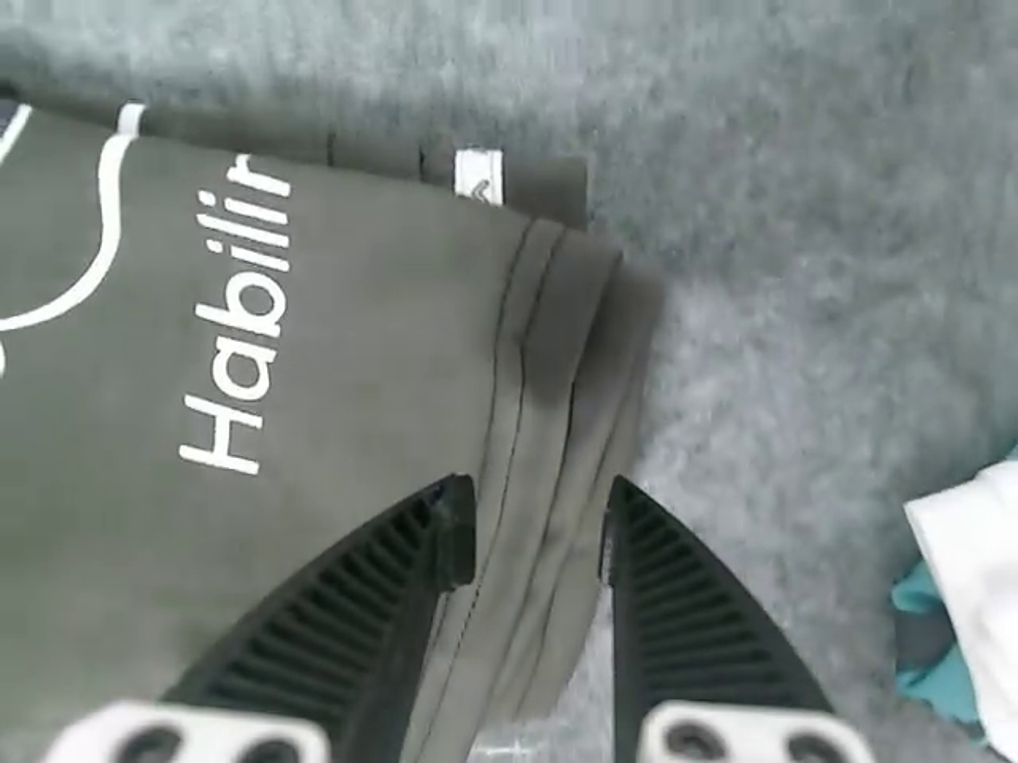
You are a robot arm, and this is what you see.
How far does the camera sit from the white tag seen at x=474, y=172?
16.8 centimeters.
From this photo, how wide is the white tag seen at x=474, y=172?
1.2 centimeters.
